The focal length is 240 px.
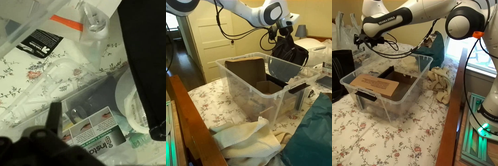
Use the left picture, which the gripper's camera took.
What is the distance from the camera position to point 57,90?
0.613 m

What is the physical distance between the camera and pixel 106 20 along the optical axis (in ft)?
1.325

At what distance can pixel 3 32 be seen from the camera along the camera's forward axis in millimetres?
457

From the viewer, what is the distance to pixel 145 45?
1.239 feet

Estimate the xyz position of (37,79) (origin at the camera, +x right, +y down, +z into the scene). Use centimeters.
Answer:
(-10.7, -0.9, 56.9)

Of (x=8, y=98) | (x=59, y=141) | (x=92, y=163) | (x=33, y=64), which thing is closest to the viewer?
(x=92, y=163)

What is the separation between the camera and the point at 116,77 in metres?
0.626

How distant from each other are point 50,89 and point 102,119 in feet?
0.487

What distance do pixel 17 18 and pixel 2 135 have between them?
1.263 ft

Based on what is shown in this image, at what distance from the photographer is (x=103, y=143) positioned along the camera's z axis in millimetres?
572

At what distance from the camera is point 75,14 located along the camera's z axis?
414 millimetres

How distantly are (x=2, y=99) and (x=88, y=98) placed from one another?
21.5 centimetres

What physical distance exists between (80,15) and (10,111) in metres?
0.326

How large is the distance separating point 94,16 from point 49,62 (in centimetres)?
18.3

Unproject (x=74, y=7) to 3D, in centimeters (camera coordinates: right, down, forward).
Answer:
(-1.4, -12.6, 40.6)

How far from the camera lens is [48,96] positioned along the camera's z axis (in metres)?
0.619

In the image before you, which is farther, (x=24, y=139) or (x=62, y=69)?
(x=62, y=69)

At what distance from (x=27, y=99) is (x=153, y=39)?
0.353 m

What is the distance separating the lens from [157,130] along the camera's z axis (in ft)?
1.013

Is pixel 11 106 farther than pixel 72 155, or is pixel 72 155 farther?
pixel 11 106

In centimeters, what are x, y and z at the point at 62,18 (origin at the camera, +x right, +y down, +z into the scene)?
(-3.5, -11.1, 41.8)

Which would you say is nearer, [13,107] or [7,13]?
[7,13]

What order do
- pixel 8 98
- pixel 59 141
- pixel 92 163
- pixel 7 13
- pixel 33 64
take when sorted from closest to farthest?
pixel 92 163, pixel 59 141, pixel 7 13, pixel 33 64, pixel 8 98
